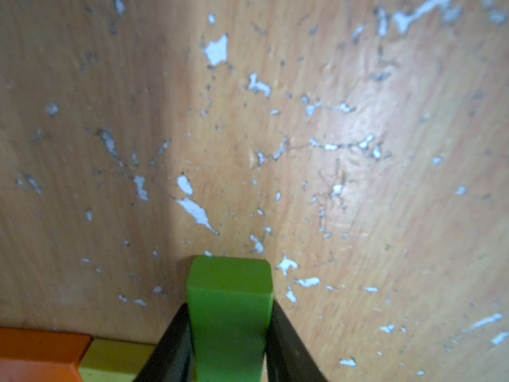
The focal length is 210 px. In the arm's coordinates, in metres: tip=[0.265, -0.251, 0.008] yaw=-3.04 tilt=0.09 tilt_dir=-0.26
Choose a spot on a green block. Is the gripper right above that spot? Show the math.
Green block: at (230, 298)
Spot straight below the gripper: (227, 314)
Gap right in the image ≈ 0.003 m
Gap up in the image ≈ 0.026 m
Image right, in the arm's axes = (cos(yaw), sin(yaw)) = (cos(-3.04), sin(-3.04)) = (-0.995, -0.101)
Image up, in the arm's axes = (-sin(yaw), cos(yaw)) = (0.101, -0.995)
Move = gap right × image right + gap up × image up = 0.003 × (-0.995, -0.101) + 0.026 × (0.101, -0.995) = (0.000, -0.026) m
Goal = tip + move = (0.265, -0.251) + (0.000, -0.026) = (0.265, -0.277) m
Length of the move = √(0.000² + (-0.026)²) = 0.026 m
Lined up (within 0.02 m)? 0.026 ≥ 0.02, so no
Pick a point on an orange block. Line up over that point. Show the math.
Orange block: at (3, 347)
Spot straight below the gripper: (227, 314)
Gap right in the image ≈ -0.111 m
Gap up in the image ≈ -0.023 m
Image right, in the arm's axes = (cos(yaw), sin(yaw)) = (cos(-3.04), sin(-3.04)) = (-0.995, -0.101)
Image up, in the arm's axes = (-sin(yaw), cos(yaw)) = (0.101, -0.995)
Move = gap right × image right + gap up × image up = -0.111 × (-0.995, -0.101) + (-0.023) × (0.101, -0.995) = (0.108, 0.034) m
Goal = tip + move = (0.265, -0.251) + (0.108, 0.034) = (0.373, -0.217) m
Length of the move = √(0.108² + 0.034²) = 0.113 m
Lined up before the move (within 0.02 m)? 0.113 ≥ 0.02, so no
